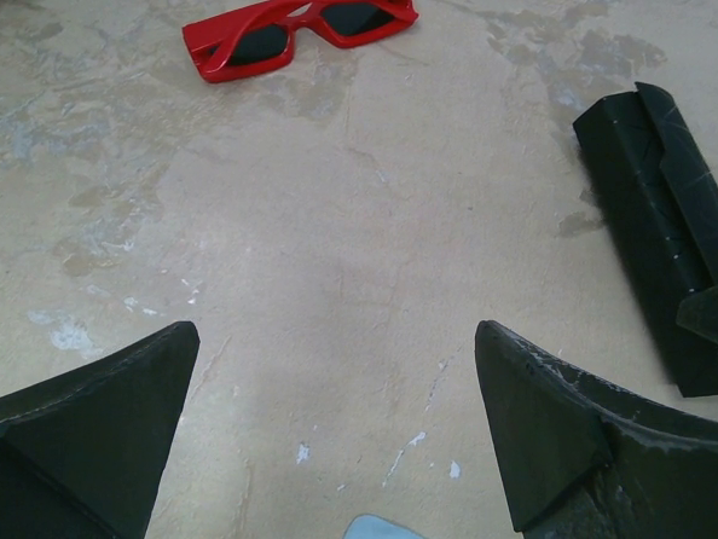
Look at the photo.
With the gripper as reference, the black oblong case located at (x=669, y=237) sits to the right.
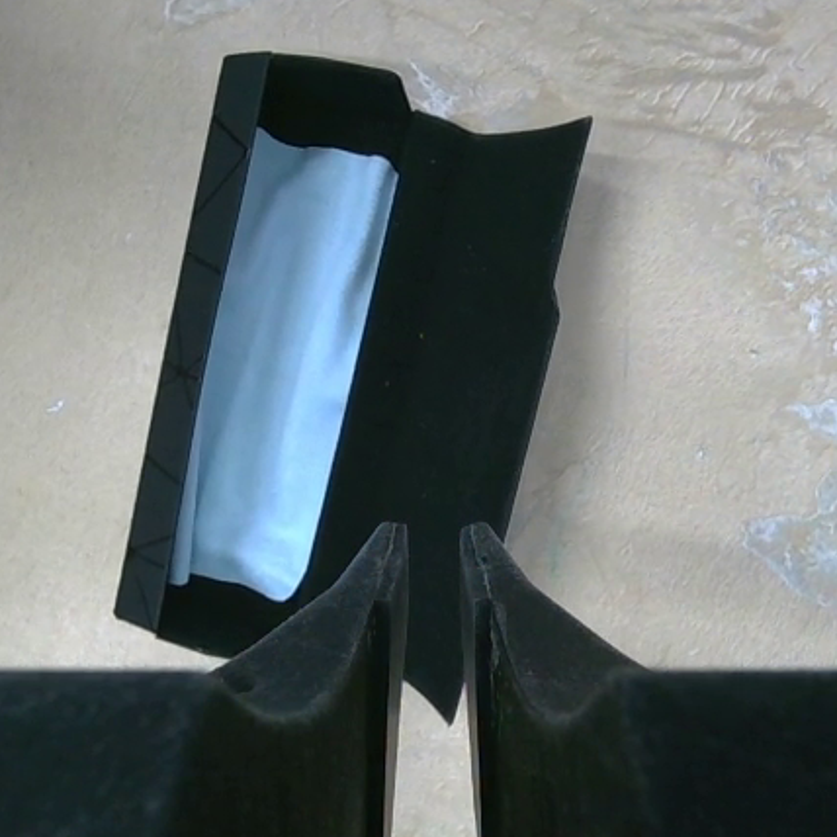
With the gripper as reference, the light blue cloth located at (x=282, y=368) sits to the left.
